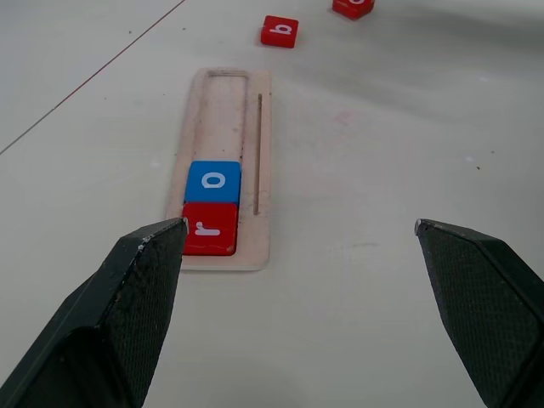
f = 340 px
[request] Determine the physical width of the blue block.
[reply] 0.029 m.
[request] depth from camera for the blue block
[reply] 0.182 m.
